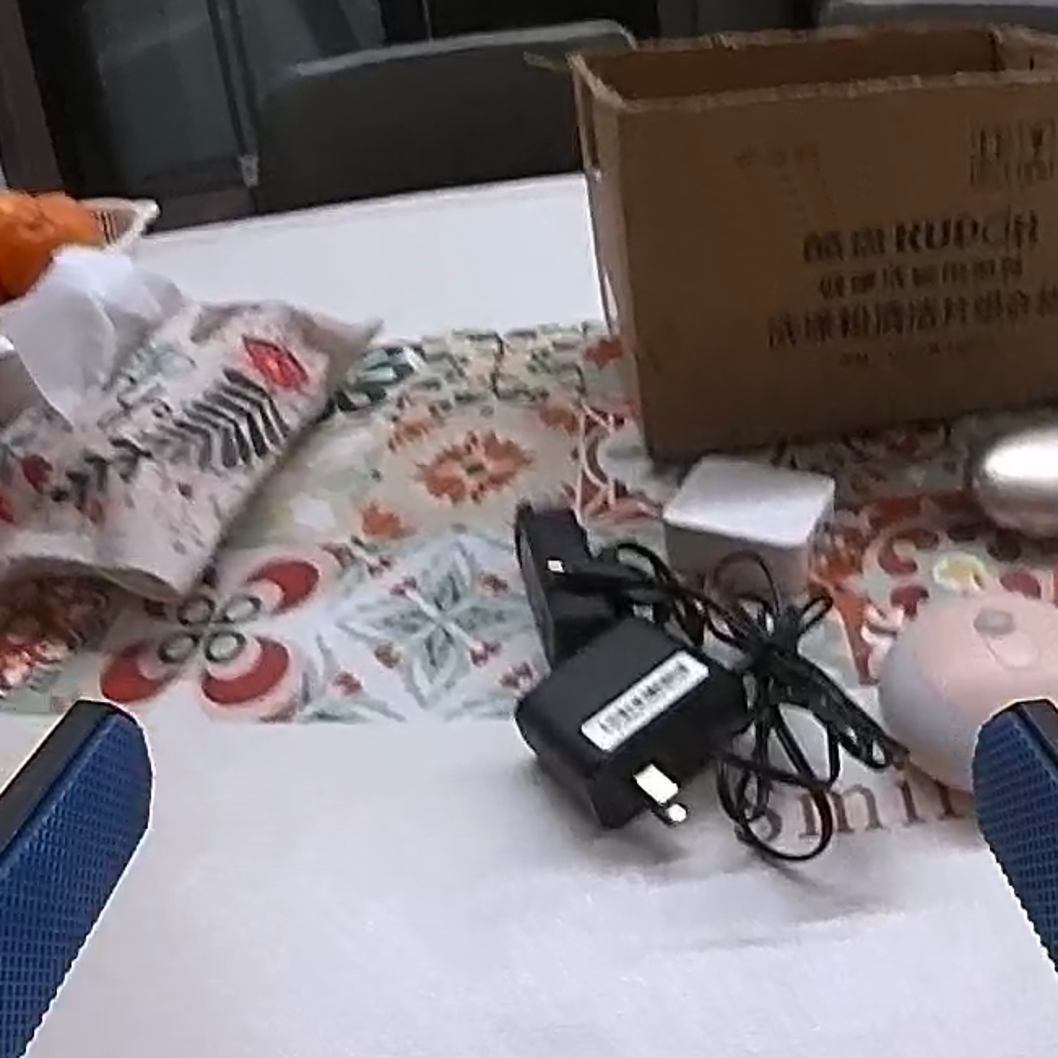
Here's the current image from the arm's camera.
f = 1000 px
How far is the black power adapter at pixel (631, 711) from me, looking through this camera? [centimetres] 25.9 cm
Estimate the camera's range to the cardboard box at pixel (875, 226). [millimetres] 358 mm
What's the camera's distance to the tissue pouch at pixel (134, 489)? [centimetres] 35.0 cm
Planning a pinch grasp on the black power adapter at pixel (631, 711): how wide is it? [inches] 2.0 in
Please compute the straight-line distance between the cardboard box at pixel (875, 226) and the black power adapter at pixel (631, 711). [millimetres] 206 mm
